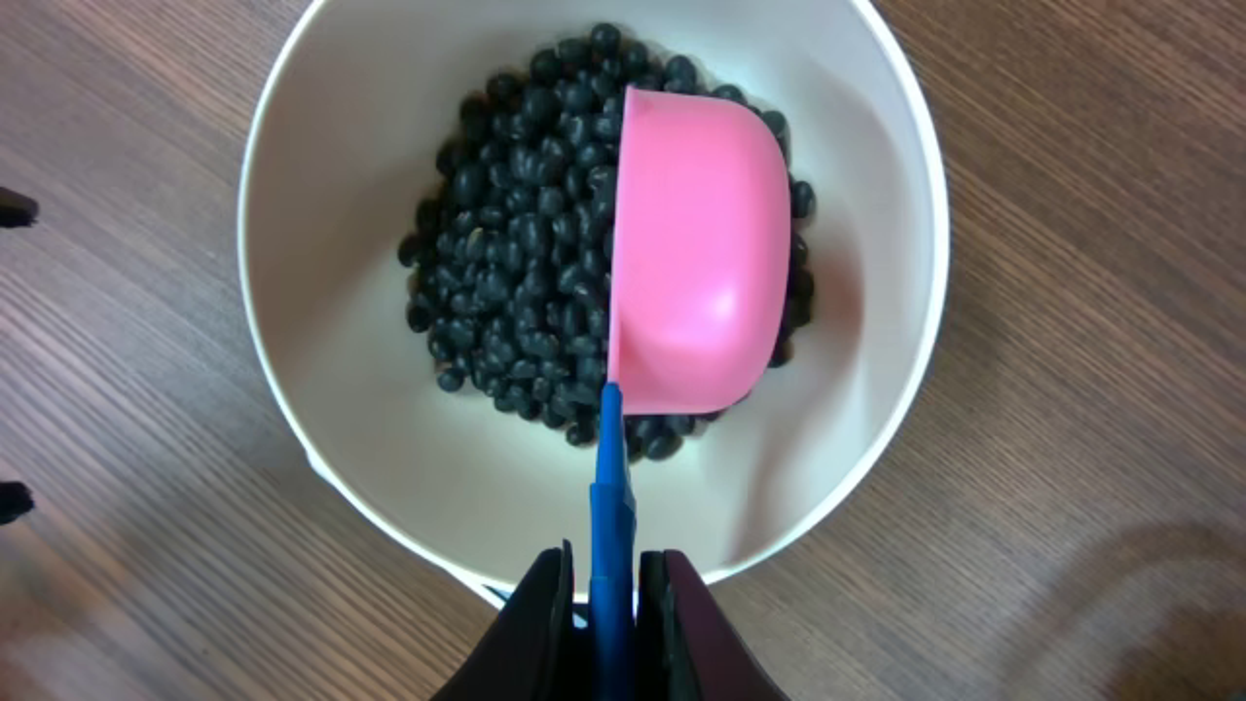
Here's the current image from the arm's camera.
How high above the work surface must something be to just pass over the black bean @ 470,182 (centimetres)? 5.7
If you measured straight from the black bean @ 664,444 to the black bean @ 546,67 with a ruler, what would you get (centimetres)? 12.2
